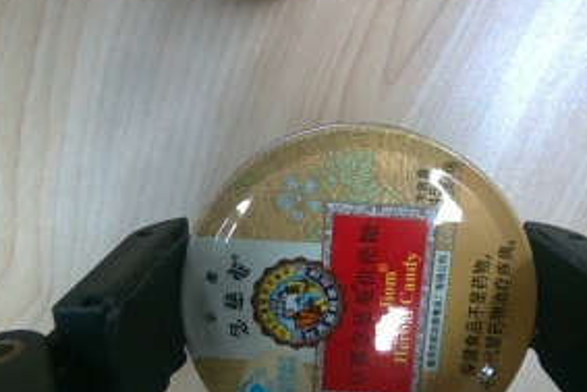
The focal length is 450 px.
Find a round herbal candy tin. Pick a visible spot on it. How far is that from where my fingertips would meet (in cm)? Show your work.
Where the fingertips would meet: at (349, 264), depth: about 11.4 cm
Round herbal candy tin: at (361, 291), depth: about 8.5 cm
Ahead = object depth - fingertip depth = 8.5 - 11.4 = -2.9 cm
Right of the fingertips: about 0.0 cm
Down from the fingertips: about 0.3 cm
Total distance = sqrt(ahead^2 + right^2 + down^2) = sqrt((-2.9)^2 + 0.0^2 + 0.3^2) = 2.9 cm
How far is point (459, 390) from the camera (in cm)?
8.8
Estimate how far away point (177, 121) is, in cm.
16.1
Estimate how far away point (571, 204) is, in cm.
15.6
